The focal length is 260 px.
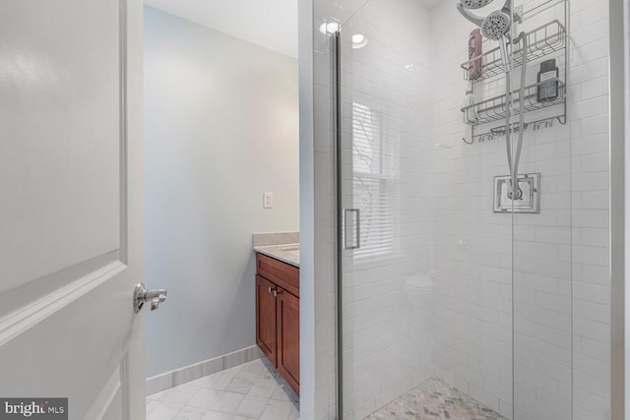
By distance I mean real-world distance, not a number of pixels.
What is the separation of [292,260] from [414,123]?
107 centimetres

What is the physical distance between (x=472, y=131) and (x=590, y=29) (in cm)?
53

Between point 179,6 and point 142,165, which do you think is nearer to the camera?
point 142,165

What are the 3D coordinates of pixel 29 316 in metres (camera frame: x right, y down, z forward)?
(-0.31, 0.11, 0.28)

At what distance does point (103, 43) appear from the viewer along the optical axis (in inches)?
18.8

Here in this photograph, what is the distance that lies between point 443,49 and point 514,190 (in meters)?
0.84

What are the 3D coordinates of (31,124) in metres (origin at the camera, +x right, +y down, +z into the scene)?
(-0.31, -0.09, 0.28)

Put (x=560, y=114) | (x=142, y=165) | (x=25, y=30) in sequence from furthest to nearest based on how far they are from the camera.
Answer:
(x=560, y=114) → (x=142, y=165) → (x=25, y=30)

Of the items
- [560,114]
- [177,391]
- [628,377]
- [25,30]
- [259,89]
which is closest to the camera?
[25,30]

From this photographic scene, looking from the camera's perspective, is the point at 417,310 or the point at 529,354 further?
the point at 417,310

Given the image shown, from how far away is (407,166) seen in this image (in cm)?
148

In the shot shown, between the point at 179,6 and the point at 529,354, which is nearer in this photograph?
the point at 529,354

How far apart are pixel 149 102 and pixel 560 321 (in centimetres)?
254

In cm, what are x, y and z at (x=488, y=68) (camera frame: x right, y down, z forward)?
(84, -69, 126)

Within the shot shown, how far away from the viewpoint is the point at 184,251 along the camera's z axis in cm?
185

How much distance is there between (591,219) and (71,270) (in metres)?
1.61

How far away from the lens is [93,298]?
1.37ft

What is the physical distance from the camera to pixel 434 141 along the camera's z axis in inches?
57.7

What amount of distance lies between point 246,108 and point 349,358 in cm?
190

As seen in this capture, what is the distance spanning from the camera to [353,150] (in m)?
1.40

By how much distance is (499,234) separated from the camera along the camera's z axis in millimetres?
1273

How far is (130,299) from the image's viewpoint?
0.60 m

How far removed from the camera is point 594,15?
1.03m
